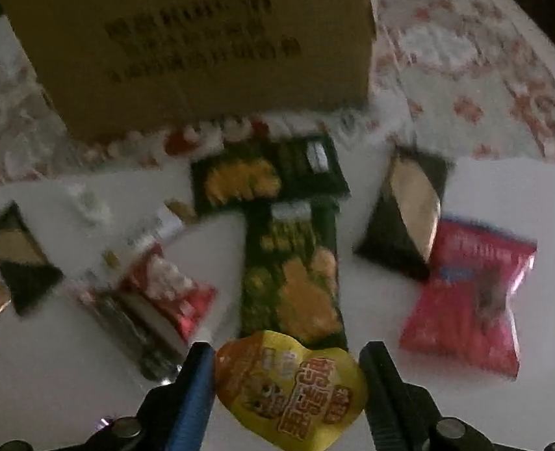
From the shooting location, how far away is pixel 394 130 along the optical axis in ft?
0.829

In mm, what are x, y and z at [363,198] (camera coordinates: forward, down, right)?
(223, -15, 48)

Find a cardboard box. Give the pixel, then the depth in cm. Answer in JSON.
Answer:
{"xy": [204, 17], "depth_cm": 20.9}

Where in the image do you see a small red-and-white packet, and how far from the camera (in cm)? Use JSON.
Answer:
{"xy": [167, 293], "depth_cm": 18.3}

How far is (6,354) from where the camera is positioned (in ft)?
0.627

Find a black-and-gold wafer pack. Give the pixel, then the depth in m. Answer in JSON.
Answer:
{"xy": [409, 212], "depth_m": 0.199}

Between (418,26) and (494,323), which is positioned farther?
(418,26)

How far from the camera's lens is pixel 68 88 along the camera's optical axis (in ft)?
0.790

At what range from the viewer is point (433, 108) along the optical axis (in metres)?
0.263

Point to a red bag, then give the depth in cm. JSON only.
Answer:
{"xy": [470, 303], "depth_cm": 16.1}

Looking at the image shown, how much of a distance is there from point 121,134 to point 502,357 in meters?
0.286

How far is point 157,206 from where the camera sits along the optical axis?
0.782ft

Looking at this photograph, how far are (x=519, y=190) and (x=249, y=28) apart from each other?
19.0cm

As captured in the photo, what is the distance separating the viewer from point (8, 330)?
200mm

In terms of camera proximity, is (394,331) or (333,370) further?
(394,331)

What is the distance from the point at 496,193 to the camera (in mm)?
213

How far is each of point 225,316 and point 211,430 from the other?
0.056m

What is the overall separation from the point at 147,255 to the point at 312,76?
0.495 ft

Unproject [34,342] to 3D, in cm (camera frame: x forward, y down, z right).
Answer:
(19.4, 6.5, -14.1)

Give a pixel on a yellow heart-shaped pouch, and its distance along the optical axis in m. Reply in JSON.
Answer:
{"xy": [293, 394], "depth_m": 0.101}

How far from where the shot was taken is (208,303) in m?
0.186

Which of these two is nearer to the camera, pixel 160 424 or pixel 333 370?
pixel 160 424
